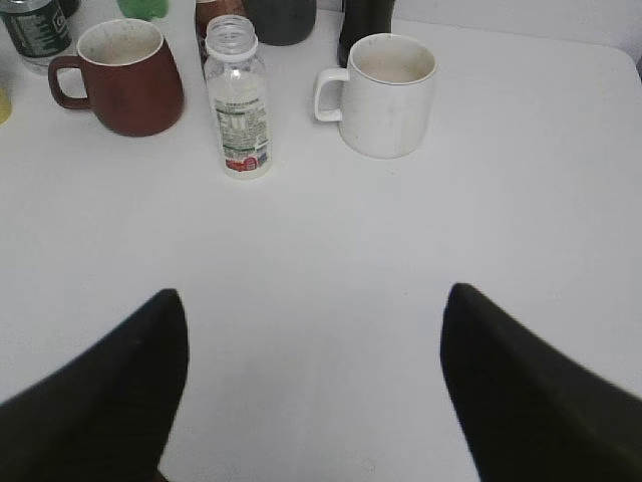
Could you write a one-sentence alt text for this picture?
Mugs, a clear bottle and other containers stand along the far side of a mostly empty white surface.

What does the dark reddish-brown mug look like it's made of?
Glazed ceramic

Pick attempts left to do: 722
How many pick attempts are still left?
722 pick attempts

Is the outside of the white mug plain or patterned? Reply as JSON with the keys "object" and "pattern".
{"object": "white mug", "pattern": "plain"}

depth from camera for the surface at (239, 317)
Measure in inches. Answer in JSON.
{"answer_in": 14.7}

